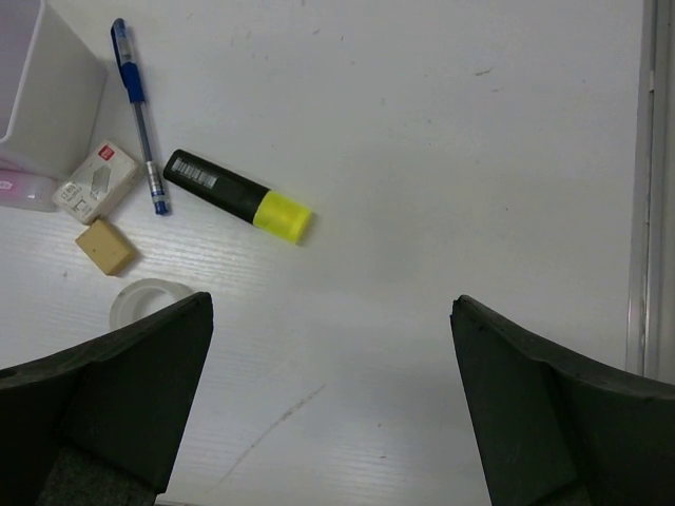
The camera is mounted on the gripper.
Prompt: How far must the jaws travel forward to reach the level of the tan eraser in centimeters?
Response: 9.7 cm

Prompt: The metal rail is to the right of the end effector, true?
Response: yes

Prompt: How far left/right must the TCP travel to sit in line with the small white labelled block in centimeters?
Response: left 16.4 cm

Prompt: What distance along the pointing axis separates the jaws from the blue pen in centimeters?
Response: 18.5 cm

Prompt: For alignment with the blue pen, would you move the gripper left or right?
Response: left

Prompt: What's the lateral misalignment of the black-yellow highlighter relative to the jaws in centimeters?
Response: left 6.9 cm

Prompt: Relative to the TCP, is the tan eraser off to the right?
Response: no

